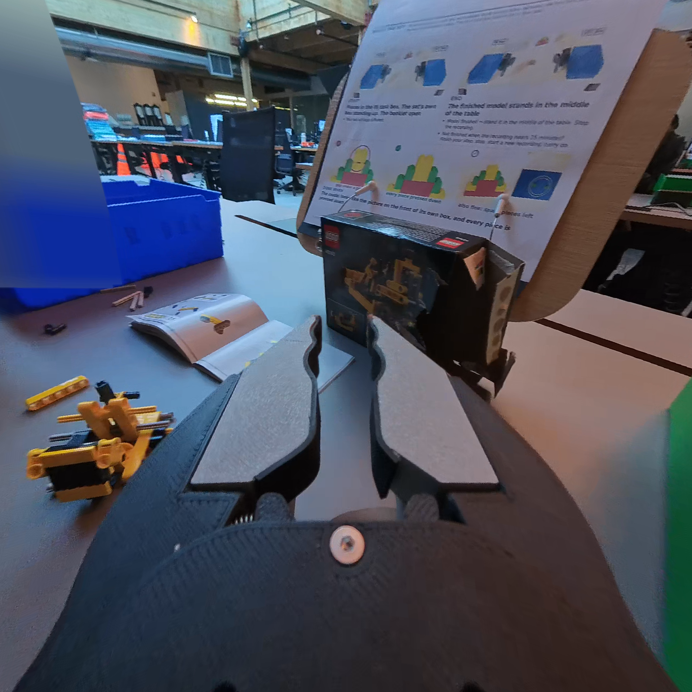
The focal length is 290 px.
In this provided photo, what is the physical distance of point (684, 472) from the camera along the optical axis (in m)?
0.181

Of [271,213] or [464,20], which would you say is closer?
[464,20]

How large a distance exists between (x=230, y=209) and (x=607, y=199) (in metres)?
0.863

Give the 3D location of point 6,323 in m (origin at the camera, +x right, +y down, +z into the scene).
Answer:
(-0.376, -0.025, 0.322)

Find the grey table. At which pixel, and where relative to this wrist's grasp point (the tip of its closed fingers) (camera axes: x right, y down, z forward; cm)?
[262, 270], offset (-13.8, -11.1, 32.5)

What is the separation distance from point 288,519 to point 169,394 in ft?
0.765

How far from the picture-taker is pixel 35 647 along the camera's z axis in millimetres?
124

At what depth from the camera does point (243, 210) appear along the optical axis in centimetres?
83.5

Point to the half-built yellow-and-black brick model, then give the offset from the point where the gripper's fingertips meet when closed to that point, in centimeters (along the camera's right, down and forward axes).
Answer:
(93, 445), offset (-13.9, 6.9, 0.8)

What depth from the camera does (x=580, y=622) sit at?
42 mm

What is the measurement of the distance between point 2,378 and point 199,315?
165mm

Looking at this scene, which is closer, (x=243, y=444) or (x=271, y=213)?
(x=243, y=444)

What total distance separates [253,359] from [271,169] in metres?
1.499

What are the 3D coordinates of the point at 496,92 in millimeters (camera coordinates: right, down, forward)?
(141, -238, 272)

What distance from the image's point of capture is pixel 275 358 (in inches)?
4.05

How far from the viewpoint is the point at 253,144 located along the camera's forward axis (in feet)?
4.876

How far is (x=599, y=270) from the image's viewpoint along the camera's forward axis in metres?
1.690

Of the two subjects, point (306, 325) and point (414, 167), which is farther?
point (414, 167)

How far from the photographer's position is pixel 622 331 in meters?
0.360
